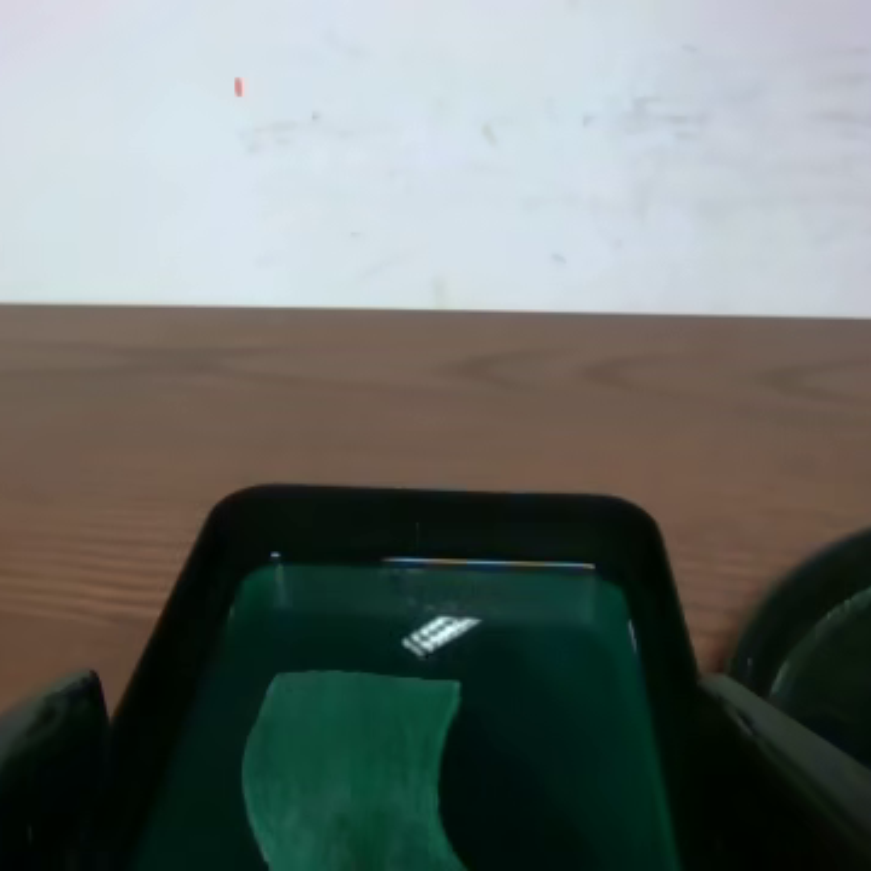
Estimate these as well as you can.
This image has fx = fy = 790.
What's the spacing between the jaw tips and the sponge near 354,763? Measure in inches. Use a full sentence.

From the fingertips, the distance to the sponge near 354,763 comes to 6.3 in.

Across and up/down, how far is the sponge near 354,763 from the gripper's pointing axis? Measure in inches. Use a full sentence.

The gripper should go 0.5 in to the left and 4.9 in down.

